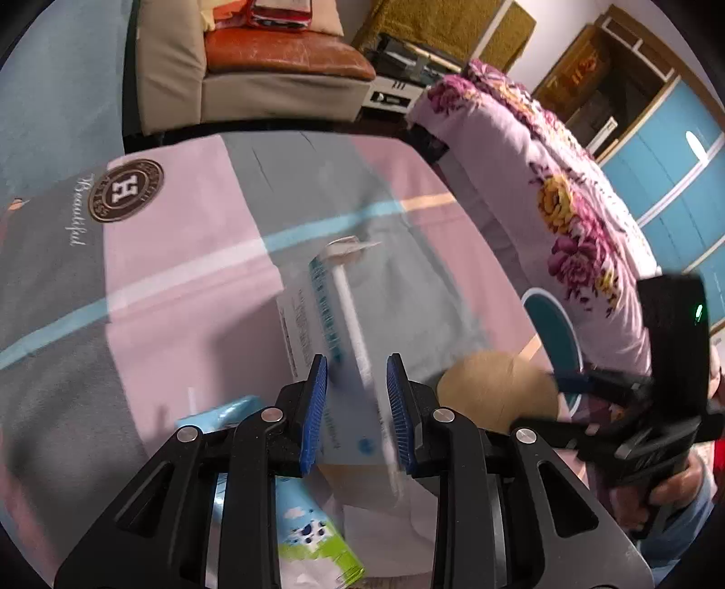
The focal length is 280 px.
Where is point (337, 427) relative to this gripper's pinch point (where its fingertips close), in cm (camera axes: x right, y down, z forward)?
(-0.8, 3.0, -0.5)

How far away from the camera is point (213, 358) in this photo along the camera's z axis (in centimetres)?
15.9

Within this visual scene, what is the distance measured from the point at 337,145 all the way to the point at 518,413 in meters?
0.326

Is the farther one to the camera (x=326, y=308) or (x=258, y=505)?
(x=326, y=308)

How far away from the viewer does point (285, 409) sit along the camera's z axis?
0.274 ft

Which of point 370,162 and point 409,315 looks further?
point 370,162

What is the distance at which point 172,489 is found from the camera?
43mm

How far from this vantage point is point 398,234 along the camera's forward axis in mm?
263

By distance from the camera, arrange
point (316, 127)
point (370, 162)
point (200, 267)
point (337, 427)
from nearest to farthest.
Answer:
point (337, 427) < point (200, 267) < point (370, 162) < point (316, 127)

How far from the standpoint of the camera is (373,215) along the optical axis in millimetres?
262

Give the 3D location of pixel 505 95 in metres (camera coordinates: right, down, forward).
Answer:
(0.439, -0.581, 0.566)

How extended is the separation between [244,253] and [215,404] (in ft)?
0.366

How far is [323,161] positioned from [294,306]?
19.2 centimetres

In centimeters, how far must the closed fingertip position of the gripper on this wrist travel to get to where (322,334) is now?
2.3

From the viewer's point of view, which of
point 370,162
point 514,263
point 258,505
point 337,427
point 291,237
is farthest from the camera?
point 514,263

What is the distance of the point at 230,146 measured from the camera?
241mm

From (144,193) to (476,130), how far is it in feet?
2.205

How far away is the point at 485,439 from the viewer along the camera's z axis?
6.9cm

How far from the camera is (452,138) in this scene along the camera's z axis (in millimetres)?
603

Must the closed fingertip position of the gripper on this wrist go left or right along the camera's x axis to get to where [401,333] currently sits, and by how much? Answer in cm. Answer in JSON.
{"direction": "right", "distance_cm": 3.7}

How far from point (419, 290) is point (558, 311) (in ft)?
1.266

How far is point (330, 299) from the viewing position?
13.4 centimetres

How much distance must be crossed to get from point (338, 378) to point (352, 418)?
20 millimetres

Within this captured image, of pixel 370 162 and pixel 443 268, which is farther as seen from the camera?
pixel 370 162

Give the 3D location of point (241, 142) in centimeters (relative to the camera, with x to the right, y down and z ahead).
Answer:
(-12.1, -16.3, 24.8)

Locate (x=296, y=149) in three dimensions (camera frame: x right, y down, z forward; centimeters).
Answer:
(-6.4, -16.0, 27.2)

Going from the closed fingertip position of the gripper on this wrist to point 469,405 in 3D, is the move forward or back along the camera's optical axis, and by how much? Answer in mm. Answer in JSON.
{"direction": "forward", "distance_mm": 37}
